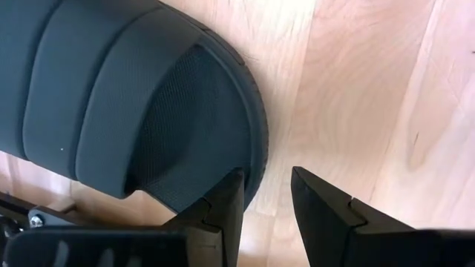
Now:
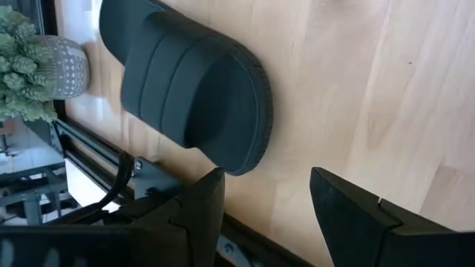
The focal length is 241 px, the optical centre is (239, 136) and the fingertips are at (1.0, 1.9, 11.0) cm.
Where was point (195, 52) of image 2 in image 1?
[138, 37]
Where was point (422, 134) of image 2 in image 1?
out of view
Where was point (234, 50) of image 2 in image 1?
[204, 36]
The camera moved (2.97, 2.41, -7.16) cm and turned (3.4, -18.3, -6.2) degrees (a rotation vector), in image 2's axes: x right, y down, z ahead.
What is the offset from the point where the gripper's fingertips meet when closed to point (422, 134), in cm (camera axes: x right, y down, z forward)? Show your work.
Match in image 1: out of view, so can't triangulate
Estimated depth ~ 13.2 cm
Right of the camera ~ 10.2 cm
Down from the camera ~ -0.1 cm
From the fingertips = (right, down, depth) - fingertips = (10.2, -0.1, 13.2) - (1.0, 1.9, 11.0) = (9.2, -2.0, 2.2) cm
Between the fingers? no
